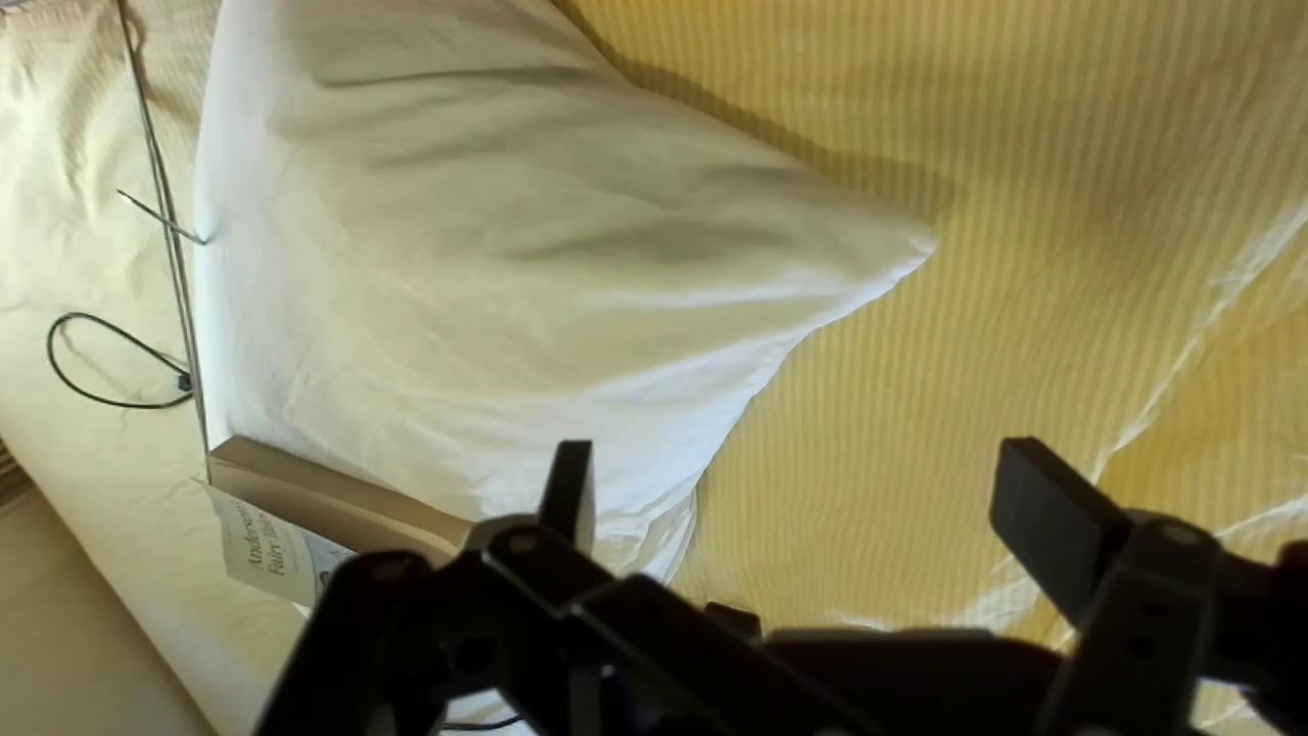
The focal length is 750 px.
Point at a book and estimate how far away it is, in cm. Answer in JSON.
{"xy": [337, 501], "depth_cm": 47.4}
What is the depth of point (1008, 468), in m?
0.156
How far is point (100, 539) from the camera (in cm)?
106.8
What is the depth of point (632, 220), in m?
0.390
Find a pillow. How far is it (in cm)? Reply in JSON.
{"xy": [459, 255], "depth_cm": 38.2}
